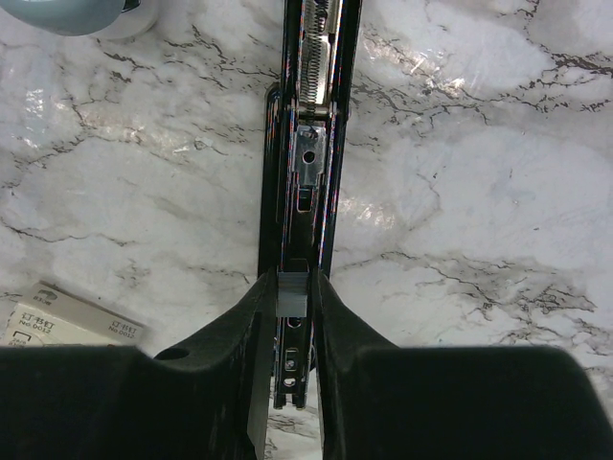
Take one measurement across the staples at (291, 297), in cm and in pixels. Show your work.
True size: about 1.9 cm
Endpoints: (291, 318), (293, 273)
Apparent size = sqrt((293 - 291)^2 + (318 - 273)^2) = 45 px
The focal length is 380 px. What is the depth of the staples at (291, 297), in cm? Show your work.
Distance from the camera = focal length * true size / apparent size = 380 * 1.9 / 45 = 16.0 cm
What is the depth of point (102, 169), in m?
0.16
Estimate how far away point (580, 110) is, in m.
0.16
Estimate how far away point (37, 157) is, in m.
0.15
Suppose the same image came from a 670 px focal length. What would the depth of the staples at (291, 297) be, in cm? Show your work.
Distance from the camera = focal length * true size / apparent size = 670 * 1.9 / 45 = 28.3 cm
